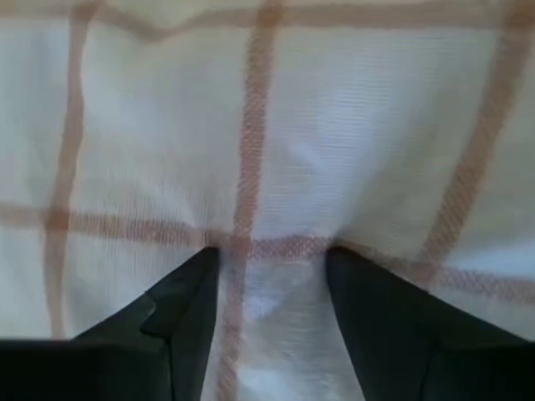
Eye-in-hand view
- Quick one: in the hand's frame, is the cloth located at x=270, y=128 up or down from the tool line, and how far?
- up: 0.039 metres
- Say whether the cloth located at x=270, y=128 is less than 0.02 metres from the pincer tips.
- no
